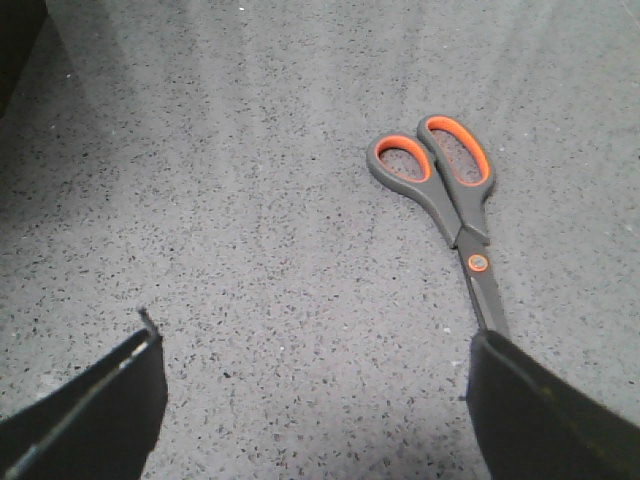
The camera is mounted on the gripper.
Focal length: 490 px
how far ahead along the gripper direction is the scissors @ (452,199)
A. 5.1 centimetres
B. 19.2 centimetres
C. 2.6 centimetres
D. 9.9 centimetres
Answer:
B
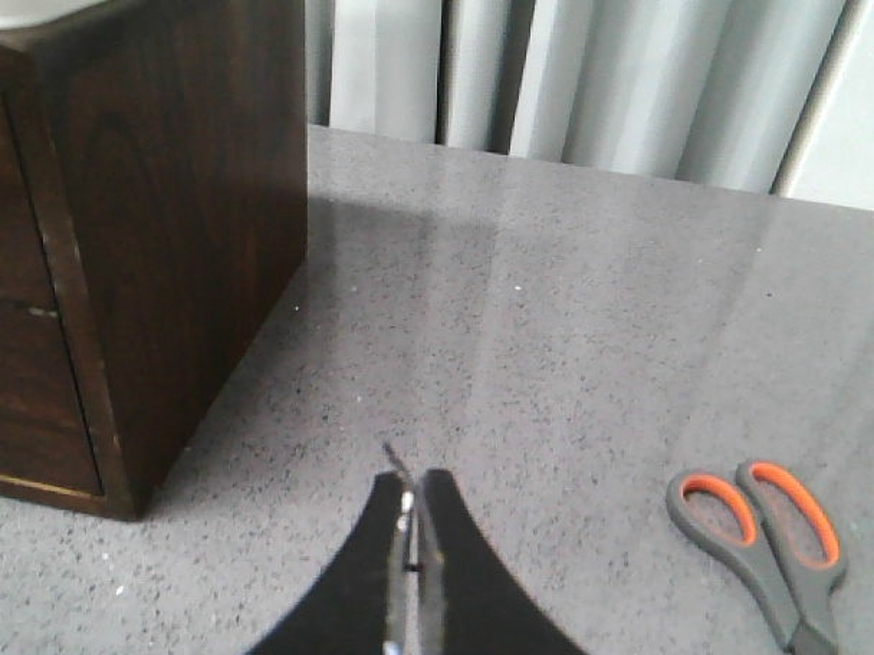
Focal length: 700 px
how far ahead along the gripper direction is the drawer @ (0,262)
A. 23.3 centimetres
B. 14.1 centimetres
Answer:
B
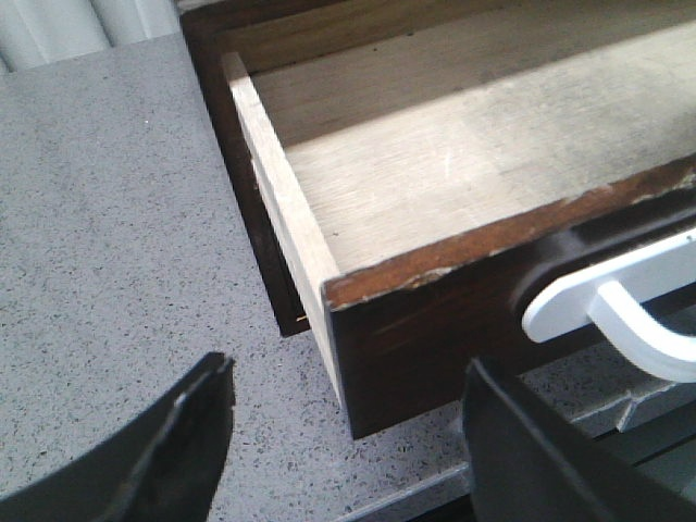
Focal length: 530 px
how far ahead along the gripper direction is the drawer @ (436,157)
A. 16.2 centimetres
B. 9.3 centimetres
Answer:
A
